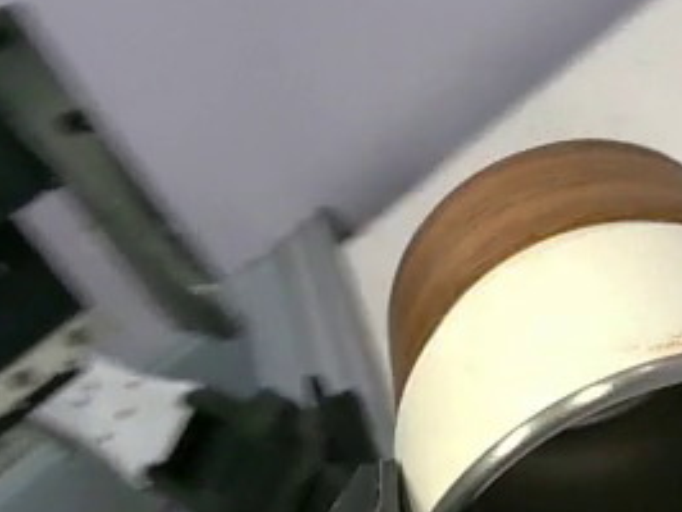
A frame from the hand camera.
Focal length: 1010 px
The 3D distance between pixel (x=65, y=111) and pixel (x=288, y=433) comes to 31.9 cm.
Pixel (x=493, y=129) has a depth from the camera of 76.1 cm.
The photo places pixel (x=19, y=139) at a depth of 27.8 cm.
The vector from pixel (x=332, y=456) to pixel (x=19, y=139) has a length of 36.1 cm.
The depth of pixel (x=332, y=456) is 59.6 cm.
